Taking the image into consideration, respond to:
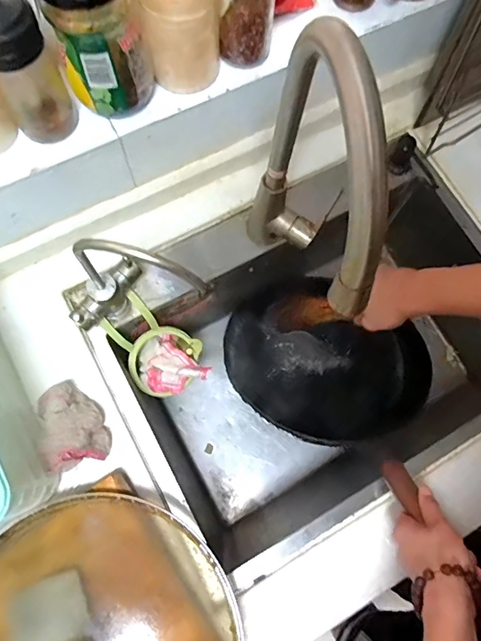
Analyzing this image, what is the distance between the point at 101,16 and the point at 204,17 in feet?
0.349

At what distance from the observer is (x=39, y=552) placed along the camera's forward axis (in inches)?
21.04

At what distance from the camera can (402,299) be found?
1.708 ft

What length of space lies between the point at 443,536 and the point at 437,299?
0.247m

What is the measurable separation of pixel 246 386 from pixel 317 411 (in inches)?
4.73

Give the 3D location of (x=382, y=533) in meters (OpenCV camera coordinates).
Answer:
(0.178, 0.267, 0.576)

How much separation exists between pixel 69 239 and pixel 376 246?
47.9 centimetres

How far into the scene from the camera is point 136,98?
0.489m

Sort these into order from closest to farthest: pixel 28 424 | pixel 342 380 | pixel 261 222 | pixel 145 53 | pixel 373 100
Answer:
pixel 373 100
pixel 145 53
pixel 28 424
pixel 261 222
pixel 342 380

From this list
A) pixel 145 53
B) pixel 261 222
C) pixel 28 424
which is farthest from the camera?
pixel 261 222

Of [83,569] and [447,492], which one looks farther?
[447,492]

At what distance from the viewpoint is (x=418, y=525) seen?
516 millimetres

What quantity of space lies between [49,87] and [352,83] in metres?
0.373

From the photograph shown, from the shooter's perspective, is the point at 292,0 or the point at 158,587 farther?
the point at 292,0

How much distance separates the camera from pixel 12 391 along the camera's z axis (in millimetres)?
565

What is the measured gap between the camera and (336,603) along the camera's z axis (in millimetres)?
563

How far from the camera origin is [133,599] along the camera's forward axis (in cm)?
50.1

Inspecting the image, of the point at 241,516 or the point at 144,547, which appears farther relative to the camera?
the point at 241,516

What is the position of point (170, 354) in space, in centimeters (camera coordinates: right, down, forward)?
(-10.4, 5.0, 67.8)

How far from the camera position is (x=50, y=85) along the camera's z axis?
19.19 inches

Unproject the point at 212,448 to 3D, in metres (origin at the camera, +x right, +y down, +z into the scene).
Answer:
(-0.048, 0.225, 0.808)

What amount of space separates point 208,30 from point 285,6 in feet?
0.537

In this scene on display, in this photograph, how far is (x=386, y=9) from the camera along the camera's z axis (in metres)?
0.581
